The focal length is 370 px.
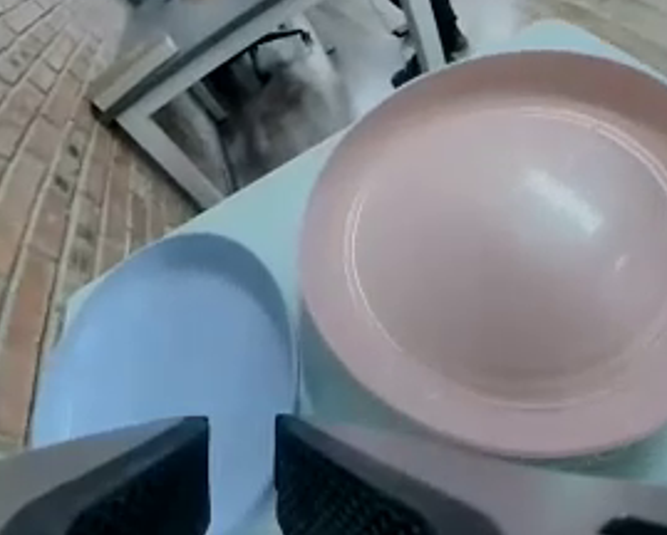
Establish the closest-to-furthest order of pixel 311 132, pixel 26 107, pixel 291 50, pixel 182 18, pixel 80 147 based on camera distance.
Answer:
1. pixel 26 107
2. pixel 80 147
3. pixel 182 18
4. pixel 311 132
5. pixel 291 50

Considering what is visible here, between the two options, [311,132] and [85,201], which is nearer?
[85,201]

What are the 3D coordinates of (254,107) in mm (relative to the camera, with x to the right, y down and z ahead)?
(-400, -860, 1880)

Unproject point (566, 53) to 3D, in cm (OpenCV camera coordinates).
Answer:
(16.2, -13.7, 22.3)

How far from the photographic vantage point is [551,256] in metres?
0.213

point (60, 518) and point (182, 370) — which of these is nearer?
point (60, 518)

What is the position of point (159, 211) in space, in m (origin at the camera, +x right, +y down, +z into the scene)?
(-0.387, -0.125, 0.778)

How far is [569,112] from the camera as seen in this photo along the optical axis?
23.9 cm

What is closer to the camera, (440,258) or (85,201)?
(440,258)

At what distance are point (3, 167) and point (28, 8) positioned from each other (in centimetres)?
57.4

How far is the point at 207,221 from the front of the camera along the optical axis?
345 mm

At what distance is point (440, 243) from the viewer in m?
0.239

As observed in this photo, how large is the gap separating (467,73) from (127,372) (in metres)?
0.356

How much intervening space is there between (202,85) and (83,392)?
1.939m

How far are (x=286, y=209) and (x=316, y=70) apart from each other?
1809 mm

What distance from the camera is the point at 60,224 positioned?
44.9 cm

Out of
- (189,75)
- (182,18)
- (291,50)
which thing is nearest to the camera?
(189,75)

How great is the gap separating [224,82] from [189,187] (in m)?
1.568

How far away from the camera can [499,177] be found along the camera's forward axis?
246mm

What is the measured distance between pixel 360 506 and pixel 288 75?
2.148 m

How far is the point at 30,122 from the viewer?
0.462 metres

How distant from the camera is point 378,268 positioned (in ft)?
0.791

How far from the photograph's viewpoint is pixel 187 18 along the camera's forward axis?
2.630 ft
